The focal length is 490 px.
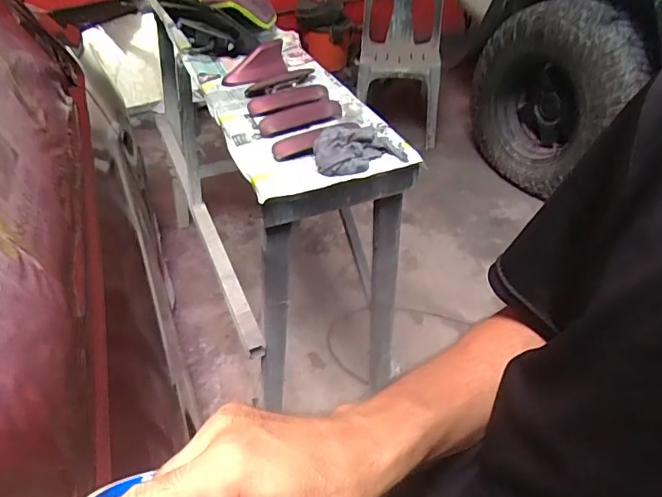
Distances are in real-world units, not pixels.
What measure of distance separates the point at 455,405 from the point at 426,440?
1.47 inches

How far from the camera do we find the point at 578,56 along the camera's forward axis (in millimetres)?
1448

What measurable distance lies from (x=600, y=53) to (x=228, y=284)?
120.4cm

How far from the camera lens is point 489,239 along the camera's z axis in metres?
1.86

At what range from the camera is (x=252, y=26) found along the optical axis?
42.63 inches

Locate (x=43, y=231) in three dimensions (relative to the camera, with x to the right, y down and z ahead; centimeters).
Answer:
(-28.6, -1.7, 47.1)

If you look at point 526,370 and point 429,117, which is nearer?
point 526,370

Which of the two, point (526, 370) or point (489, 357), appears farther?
point (489, 357)

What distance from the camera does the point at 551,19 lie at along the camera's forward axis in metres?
1.47

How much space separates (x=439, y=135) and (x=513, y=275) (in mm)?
1864

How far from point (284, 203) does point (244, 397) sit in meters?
0.82

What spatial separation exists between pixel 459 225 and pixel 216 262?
1.10 meters

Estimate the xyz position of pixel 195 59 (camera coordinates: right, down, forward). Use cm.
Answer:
(-29.5, -40.7, 105.5)

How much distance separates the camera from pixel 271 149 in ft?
2.60

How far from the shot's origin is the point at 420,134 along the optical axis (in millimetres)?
2111

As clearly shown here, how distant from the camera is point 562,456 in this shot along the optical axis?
0.798ft

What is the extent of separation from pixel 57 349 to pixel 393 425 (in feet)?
0.89

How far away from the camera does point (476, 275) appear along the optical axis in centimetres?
171.4

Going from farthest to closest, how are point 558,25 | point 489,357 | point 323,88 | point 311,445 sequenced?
point 558,25 > point 323,88 > point 489,357 > point 311,445

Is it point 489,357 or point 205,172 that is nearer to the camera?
point 489,357

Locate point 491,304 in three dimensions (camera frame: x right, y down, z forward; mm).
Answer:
(522, 187, 1635)

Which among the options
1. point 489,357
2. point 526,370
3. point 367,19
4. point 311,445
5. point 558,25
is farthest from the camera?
point 367,19

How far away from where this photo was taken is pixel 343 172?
0.75 metres
